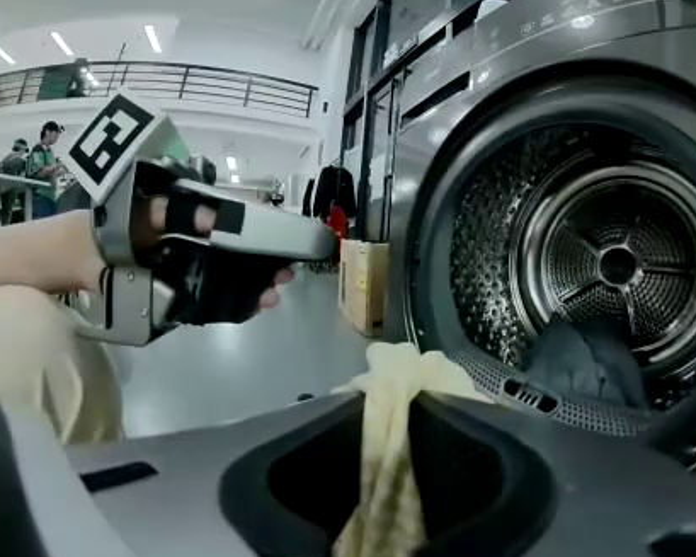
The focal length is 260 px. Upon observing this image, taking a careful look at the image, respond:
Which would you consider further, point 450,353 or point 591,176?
point 591,176

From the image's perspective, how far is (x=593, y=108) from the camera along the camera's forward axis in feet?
0.48

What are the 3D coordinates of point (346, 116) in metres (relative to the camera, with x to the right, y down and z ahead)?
(-0.097, -2.596, 3.711)

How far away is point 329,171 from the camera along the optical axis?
122.89 inches

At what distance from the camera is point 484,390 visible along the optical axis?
0.31 metres

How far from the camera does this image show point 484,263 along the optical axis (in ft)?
1.98

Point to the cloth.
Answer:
(378, 545)

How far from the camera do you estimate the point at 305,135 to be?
4.58 m

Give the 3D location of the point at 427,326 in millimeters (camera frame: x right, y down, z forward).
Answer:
(128, 79, 400)

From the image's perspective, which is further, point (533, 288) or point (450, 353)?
point (533, 288)

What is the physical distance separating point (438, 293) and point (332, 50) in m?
5.49

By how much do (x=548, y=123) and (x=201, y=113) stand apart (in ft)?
17.79

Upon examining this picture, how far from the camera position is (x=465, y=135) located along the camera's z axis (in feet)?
0.96

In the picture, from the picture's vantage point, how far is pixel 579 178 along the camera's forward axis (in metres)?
0.46

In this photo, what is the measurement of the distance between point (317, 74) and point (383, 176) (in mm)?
3742

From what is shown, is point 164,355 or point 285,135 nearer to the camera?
point 164,355

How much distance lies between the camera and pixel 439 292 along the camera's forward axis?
41.1 cm

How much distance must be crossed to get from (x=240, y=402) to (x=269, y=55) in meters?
6.02
